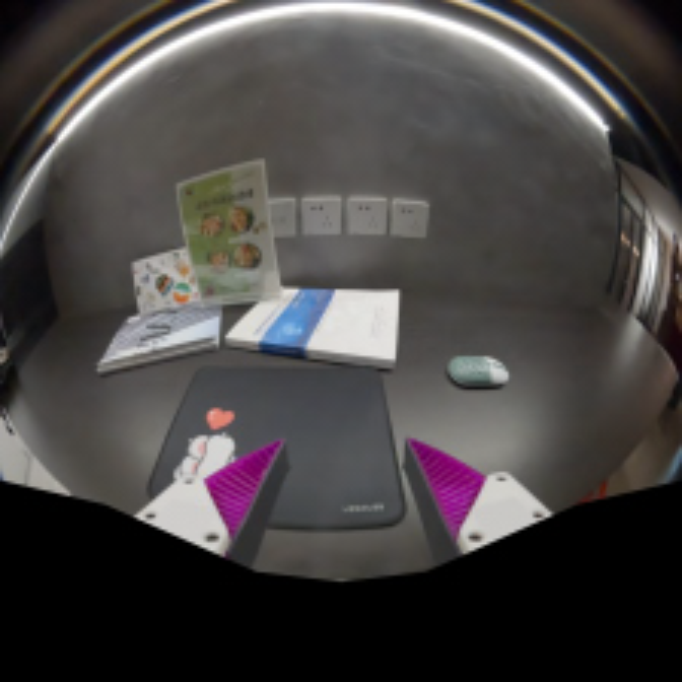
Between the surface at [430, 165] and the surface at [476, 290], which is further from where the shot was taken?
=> surface at [476, 290]
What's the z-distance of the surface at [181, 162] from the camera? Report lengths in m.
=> 0.445
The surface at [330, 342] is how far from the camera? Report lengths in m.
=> 0.436
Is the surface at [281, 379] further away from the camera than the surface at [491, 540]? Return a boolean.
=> True
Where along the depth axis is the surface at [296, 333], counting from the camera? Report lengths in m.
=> 0.456
